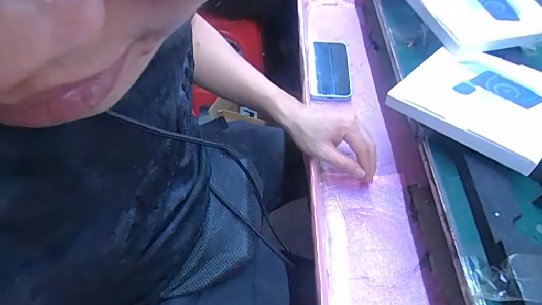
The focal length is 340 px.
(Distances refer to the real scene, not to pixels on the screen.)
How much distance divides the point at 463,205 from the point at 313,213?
0.177 m

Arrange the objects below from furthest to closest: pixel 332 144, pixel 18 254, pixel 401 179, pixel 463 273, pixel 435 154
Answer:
pixel 401 179
pixel 332 144
pixel 435 154
pixel 463 273
pixel 18 254

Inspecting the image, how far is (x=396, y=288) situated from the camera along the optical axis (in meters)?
0.427

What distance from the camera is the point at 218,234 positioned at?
494 mm

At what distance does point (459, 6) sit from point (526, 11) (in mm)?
91

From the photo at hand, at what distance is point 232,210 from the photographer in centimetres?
50.7

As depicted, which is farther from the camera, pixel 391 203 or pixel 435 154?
pixel 391 203

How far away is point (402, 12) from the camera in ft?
1.986

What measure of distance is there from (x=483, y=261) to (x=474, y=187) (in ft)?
0.268

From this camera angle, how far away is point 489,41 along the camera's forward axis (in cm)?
49.8

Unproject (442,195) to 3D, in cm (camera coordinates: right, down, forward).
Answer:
(20.4, 5.1, 40.7)

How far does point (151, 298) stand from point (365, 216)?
12.05 inches

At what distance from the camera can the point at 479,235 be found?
14.53 inches

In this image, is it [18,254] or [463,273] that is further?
[463,273]

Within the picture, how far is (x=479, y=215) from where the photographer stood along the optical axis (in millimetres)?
375

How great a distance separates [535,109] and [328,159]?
9.86 inches

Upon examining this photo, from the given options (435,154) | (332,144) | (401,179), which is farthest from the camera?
(401,179)

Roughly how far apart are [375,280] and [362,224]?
0.076 m

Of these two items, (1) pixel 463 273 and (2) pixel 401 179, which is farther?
(2) pixel 401 179

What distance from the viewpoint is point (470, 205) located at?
1.275 feet

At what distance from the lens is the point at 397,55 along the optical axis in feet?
1.824

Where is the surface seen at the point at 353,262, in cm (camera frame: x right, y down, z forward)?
(10.7, 14.3, 44.7)

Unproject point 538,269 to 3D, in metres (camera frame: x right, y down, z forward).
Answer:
(0.242, 0.106, 0.307)
